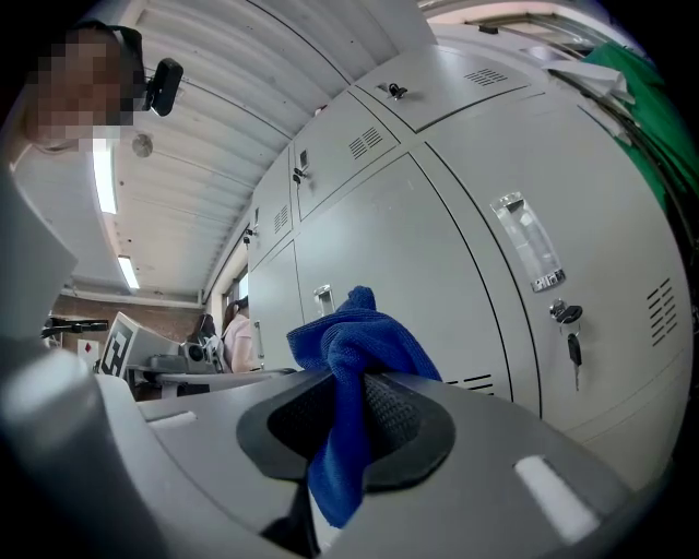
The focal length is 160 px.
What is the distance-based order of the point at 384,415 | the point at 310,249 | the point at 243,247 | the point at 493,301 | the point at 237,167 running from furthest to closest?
1. the point at 243,247
2. the point at 237,167
3. the point at 310,249
4. the point at 493,301
5. the point at 384,415

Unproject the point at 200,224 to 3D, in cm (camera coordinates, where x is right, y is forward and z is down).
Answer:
(-201.9, 171.2, -76.4)

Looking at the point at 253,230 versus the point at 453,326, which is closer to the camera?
the point at 453,326

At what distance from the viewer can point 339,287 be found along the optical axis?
0.873 feet

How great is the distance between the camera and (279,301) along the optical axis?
1.226 ft

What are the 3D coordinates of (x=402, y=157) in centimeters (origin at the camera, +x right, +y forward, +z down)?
(8.4, 22.2, -19.7)

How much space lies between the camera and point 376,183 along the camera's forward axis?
0.813ft

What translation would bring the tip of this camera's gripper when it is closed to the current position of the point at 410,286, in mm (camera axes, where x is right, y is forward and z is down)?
(81, 91, -46)

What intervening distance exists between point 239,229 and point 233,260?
2.036ft

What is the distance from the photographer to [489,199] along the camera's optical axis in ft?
0.475

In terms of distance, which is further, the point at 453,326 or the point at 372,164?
the point at 372,164

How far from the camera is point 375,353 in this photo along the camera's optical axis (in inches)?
3.64

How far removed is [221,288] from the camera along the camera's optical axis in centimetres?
290.9

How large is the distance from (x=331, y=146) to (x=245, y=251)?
2319 millimetres

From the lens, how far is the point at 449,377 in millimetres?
153

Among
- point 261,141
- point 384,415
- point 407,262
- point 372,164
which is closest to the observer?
point 384,415

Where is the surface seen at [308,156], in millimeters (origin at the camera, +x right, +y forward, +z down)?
(-118, 398, -354)

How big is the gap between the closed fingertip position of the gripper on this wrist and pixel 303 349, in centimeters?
3.0

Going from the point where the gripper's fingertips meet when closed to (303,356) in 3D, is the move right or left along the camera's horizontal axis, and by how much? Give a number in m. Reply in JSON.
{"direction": "left", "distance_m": 0.029}

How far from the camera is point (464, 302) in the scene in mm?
157

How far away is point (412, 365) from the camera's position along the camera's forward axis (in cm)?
9.5

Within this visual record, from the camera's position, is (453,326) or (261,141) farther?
(261,141)

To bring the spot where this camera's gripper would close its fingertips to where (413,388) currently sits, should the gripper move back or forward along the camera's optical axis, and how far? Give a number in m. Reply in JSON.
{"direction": "back", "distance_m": 0.039}

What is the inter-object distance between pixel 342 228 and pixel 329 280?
9.2 cm

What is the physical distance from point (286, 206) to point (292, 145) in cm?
30.7

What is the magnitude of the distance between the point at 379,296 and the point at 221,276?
3302 millimetres

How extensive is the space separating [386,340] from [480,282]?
0.132 metres
